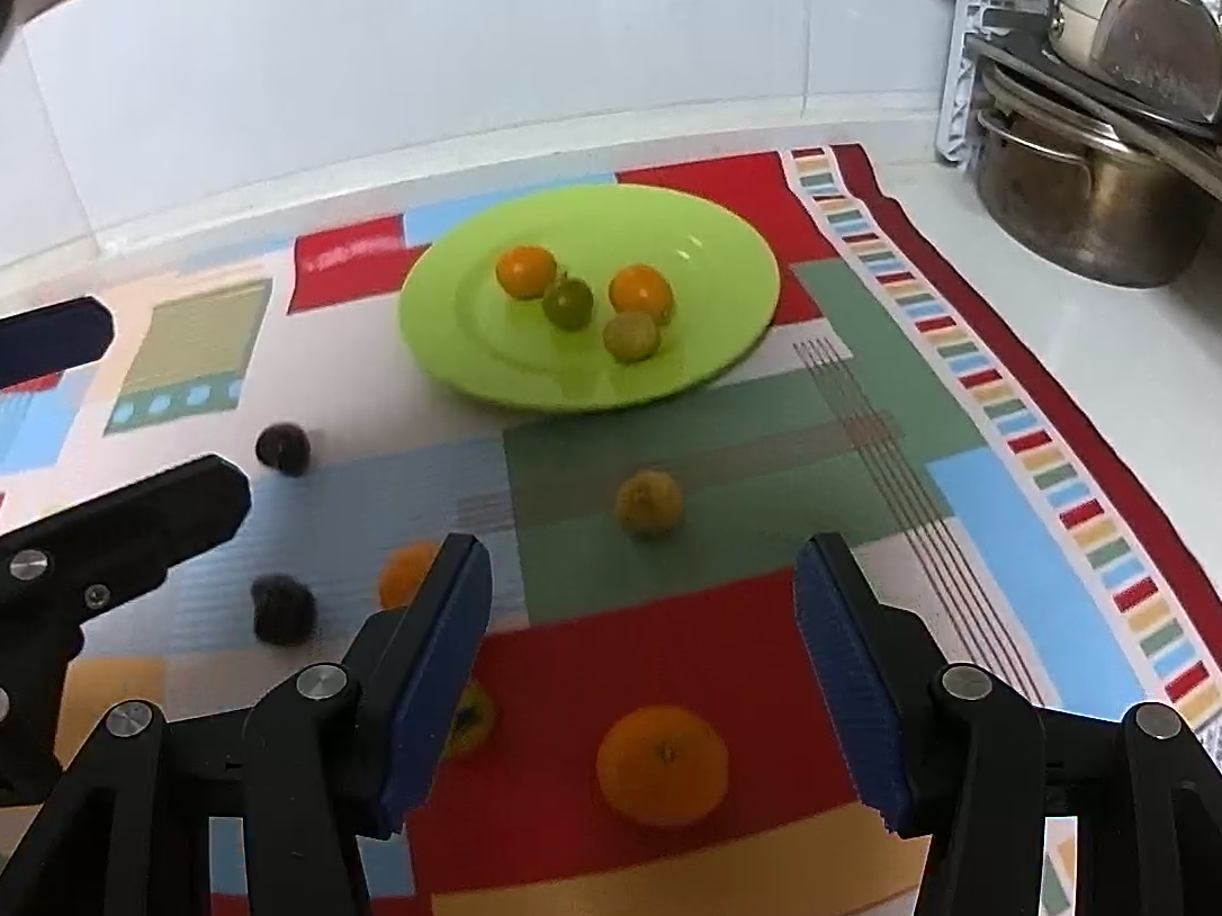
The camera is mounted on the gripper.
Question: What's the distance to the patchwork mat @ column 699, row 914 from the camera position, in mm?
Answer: ~166 mm.

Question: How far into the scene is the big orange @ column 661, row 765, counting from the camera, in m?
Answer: ~0.180 m.

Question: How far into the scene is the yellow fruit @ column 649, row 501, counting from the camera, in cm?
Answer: ~27.1 cm.

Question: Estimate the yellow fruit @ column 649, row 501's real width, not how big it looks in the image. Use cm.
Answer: ~2.8 cm.

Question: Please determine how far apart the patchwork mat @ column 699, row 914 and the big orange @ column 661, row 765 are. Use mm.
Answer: ~57 mm.

